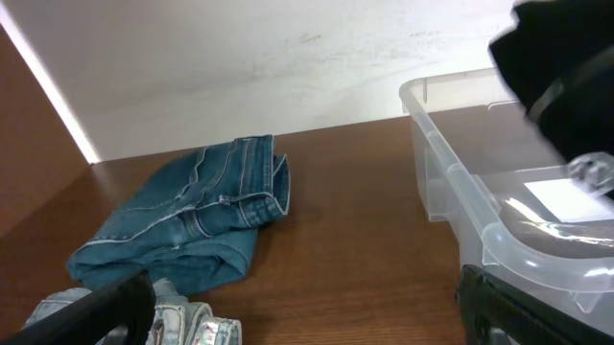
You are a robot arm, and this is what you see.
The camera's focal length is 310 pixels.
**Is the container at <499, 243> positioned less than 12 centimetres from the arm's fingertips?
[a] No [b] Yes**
b

